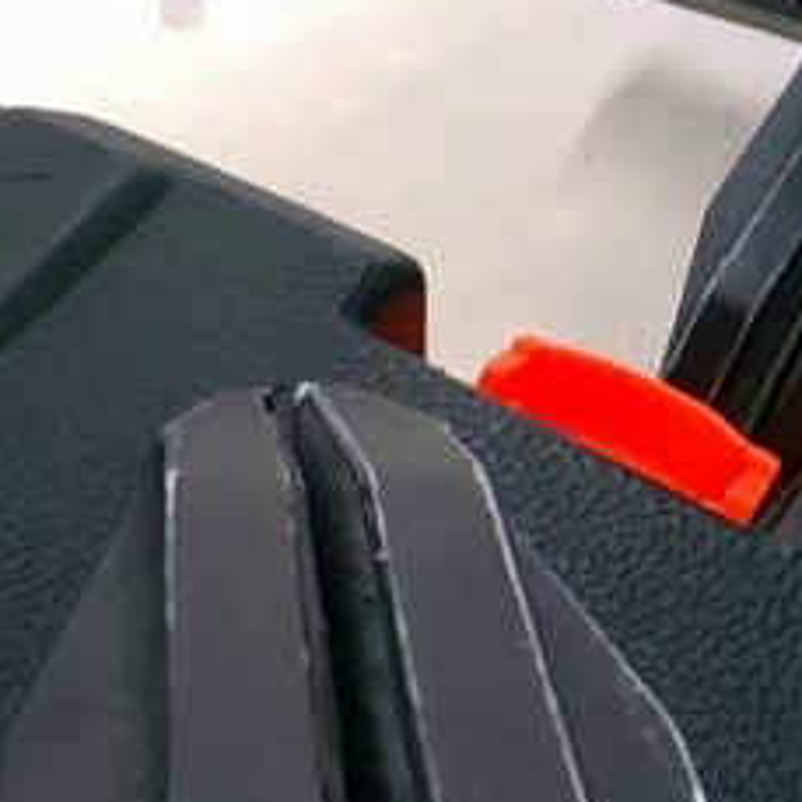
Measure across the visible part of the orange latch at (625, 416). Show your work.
Physical span ≈ 3.0 cm
Edges: (499, 353), (771, 489)
Apparent span = sqrt((771 - 499)^2 + (489 - 353)^2) = 304 px
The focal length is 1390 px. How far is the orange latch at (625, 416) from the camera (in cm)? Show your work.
Depth = focal length * physical span / apparent span = 1390 * 3.0 / 304 = 13.7 cm
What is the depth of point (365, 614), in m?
0.068
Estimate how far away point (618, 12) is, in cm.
25.1
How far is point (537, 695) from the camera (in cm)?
6.4
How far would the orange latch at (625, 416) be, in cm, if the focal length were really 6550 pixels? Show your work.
Depth = focal length * physical span / apparent span = 6550 * 3.0 / 304 = 64.6 cm
